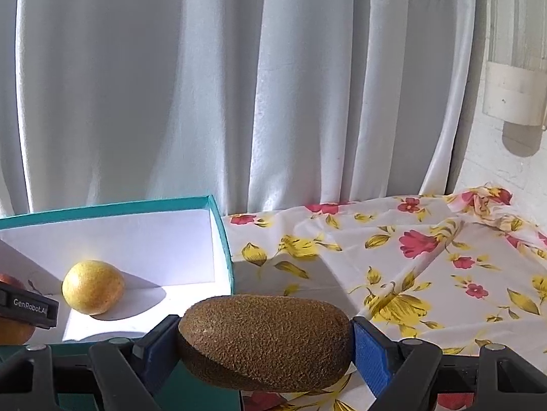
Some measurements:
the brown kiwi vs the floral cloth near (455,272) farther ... floral cloth
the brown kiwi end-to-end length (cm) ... 5.9
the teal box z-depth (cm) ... 40.8
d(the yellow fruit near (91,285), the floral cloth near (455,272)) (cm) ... 43.7
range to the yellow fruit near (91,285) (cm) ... 35.9
